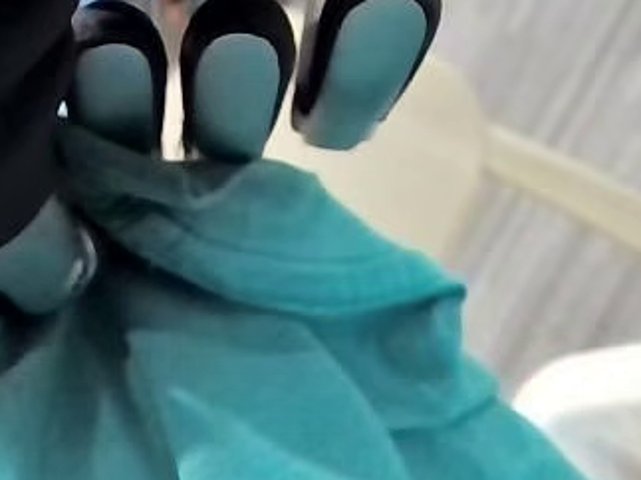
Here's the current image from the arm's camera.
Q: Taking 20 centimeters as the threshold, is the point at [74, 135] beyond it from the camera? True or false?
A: False
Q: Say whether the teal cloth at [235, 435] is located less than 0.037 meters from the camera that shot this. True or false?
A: False
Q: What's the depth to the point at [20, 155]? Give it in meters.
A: It's 0.064 meters away.
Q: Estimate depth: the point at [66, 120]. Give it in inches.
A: That's 3.6 inches.
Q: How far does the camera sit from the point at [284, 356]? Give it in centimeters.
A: Maybe 9.8 centimeters.
